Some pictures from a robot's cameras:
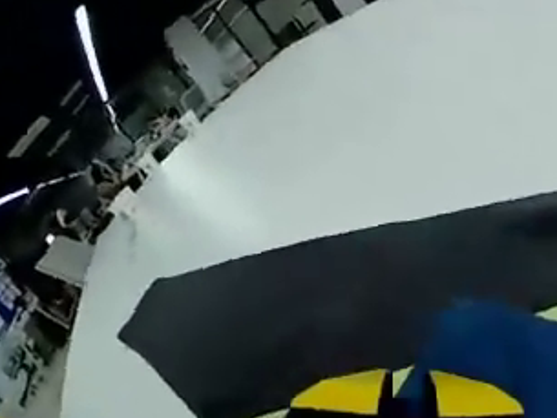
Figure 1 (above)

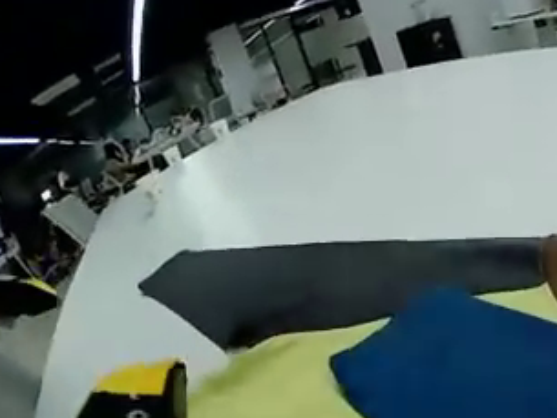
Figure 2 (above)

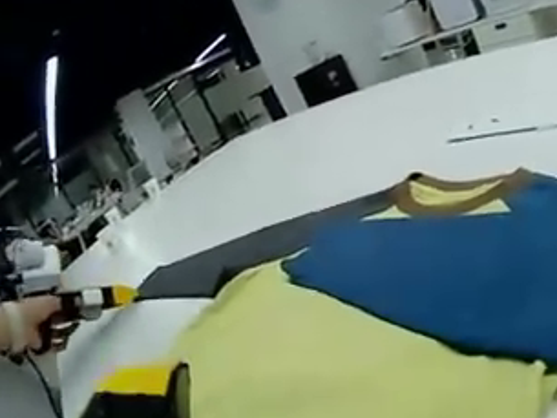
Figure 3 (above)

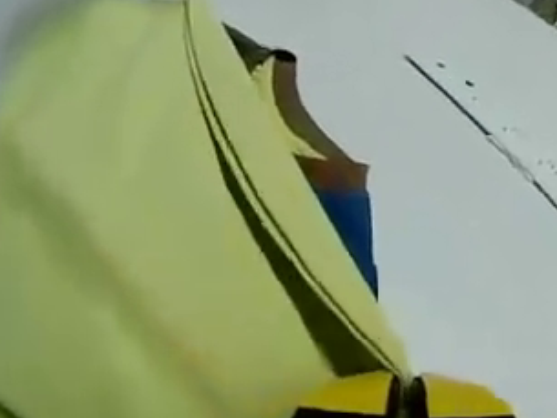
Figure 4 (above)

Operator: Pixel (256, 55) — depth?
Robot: 26.3 cm
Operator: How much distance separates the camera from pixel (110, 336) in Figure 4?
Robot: 11.7 cm
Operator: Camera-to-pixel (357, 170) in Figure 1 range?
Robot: 27.7 cm
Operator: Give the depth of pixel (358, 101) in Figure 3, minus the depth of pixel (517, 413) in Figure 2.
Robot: 95.6 cm
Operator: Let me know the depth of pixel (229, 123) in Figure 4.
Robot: 19.2 cm
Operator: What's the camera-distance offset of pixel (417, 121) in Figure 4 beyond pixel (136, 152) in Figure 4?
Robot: 7.4 cm
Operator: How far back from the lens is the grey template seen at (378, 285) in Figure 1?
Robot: 17.2 cm
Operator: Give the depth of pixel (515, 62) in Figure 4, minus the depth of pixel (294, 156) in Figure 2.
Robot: -31.9 cm
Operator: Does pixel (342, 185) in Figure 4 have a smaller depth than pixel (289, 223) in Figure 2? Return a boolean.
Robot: true
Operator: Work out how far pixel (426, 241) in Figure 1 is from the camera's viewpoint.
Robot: 16.9 cm
